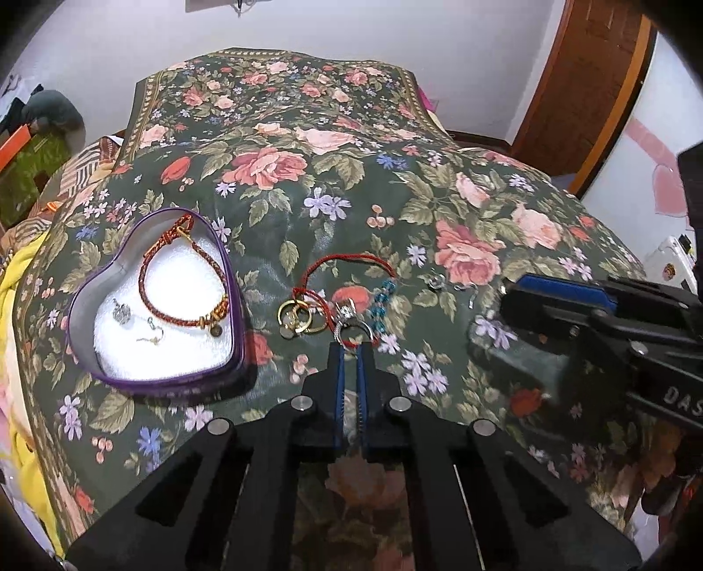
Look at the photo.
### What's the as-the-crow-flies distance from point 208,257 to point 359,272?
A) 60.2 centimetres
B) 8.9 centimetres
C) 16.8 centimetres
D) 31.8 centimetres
B)

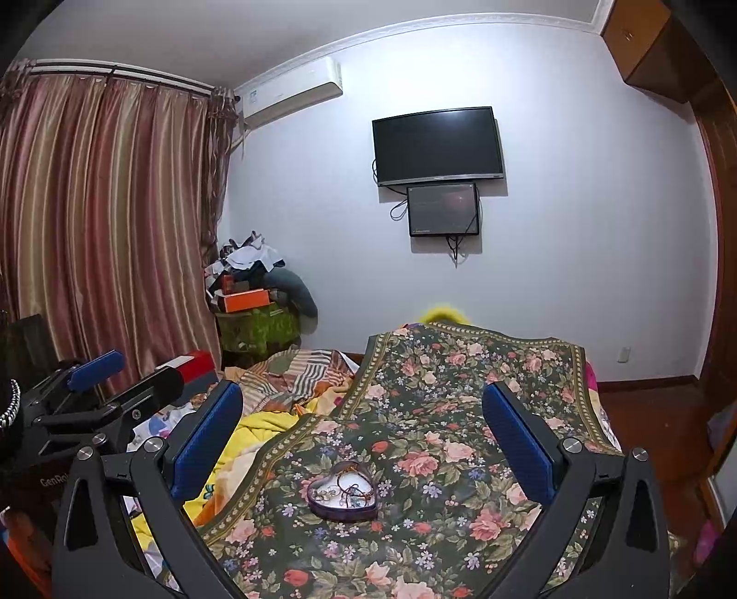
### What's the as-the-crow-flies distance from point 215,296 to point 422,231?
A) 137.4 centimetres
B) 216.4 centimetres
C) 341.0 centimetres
A)

